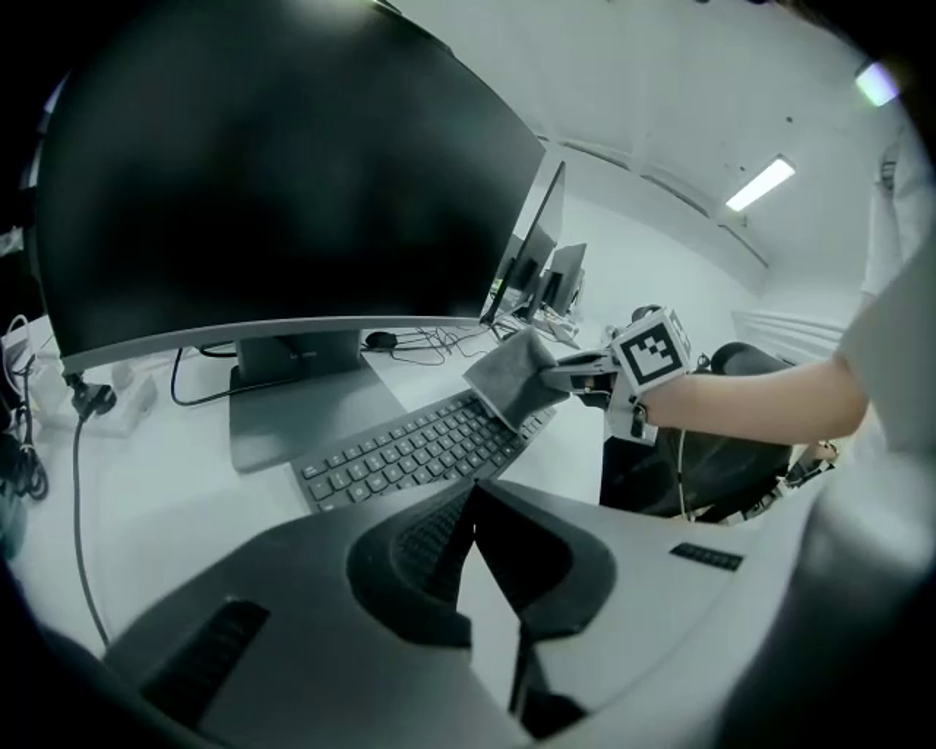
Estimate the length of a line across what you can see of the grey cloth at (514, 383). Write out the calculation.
Physical size ~ 12.3 cm
Endpoints: (485, 403), (553, 357)
Size in pixels = sqrt((553 - 485)**2 + (403 - 357)**2) = 82 px
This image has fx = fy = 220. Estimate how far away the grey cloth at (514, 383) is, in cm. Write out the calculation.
Distance from the camera = focal length * physical size / size in pixels = 220 * 12.3 / 82 = 33.0 cm
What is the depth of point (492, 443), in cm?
29.2
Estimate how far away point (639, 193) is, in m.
2.317
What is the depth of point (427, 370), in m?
0.425
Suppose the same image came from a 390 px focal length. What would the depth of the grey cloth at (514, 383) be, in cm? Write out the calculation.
Distance from the camera = focal length * physical size / size in pixels = 390 * 12.3 / 82 = 58.5 cm
